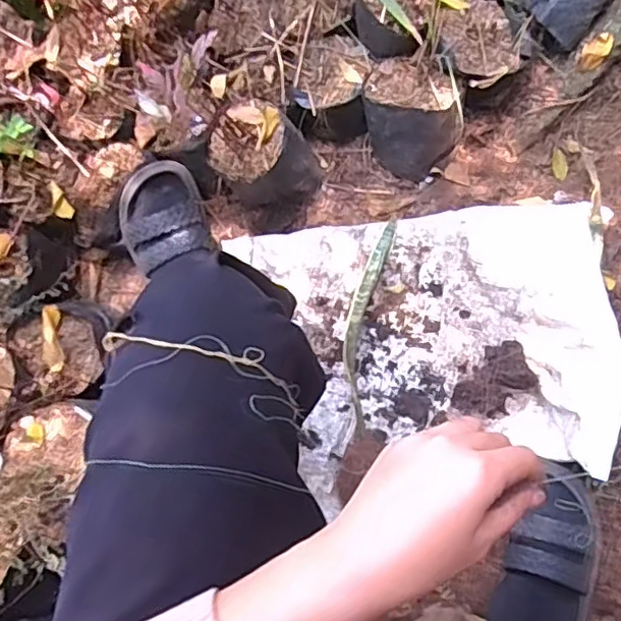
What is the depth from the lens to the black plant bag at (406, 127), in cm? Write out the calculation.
Edge pixels: (413, 57), (413, 182)
Actual span across the line of sight ≈ 15.8 cm
Apparent span = 182 - 57 = 125 px
Focal length ≈ 620 px
Depth = focal length * actual span / apparent span = 620 * 15.8 / 125 = 78.4 cm
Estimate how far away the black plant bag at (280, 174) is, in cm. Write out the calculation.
Edge pixels: (222, 110), (300, 218)
Actual span across the line of sight ≈ 17.0 cm
Apparent span = sqrt((300 - 222)^2 + (218 - 110)^2) = 133 px
Depth = focal length * actual span / apparent span = 620 * 17.0 / 133 = 79.2 cm
